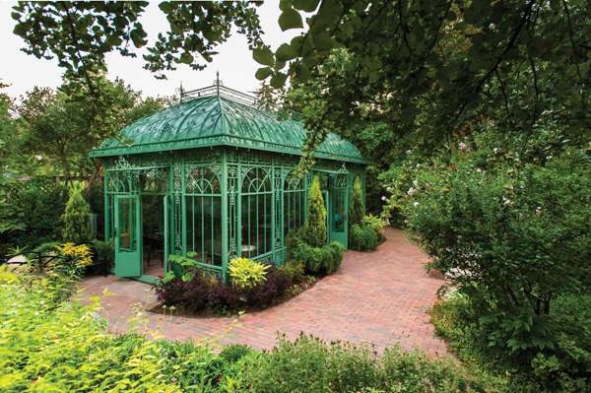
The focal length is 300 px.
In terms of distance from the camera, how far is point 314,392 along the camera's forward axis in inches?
90.4

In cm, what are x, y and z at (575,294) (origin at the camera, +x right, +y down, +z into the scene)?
(280, 98, 304)

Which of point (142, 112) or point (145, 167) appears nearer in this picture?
point (145, 167)

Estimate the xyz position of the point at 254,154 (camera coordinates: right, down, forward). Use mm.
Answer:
(-908, -941, 6754)

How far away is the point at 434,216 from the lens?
3781mm

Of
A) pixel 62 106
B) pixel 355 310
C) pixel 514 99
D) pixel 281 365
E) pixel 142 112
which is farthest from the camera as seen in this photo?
pixel 142 112

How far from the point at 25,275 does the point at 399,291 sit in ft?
21.7

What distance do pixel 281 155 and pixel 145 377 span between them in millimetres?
6175

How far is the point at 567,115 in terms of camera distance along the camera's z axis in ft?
5.56

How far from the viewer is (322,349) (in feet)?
9.39

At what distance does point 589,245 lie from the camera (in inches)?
107

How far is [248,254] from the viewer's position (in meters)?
6.79

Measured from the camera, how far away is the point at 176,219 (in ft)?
22.4

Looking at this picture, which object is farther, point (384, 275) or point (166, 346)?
point (384, 275)

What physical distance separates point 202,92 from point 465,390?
7626mm

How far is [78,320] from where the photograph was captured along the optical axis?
241 cm

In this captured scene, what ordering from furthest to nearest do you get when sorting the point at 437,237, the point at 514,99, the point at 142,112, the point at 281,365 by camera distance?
the point at 142,112
the point at 437,237
the point at 281,365
the point at 514,99

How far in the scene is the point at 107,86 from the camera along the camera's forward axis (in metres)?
1.86

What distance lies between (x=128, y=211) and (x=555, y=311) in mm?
8180

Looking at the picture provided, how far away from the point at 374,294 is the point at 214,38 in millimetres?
6239

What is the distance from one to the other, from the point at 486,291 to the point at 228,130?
16.0ft

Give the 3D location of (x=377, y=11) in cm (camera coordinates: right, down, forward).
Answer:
(28, -63, 103)

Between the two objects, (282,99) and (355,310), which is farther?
(355,310)
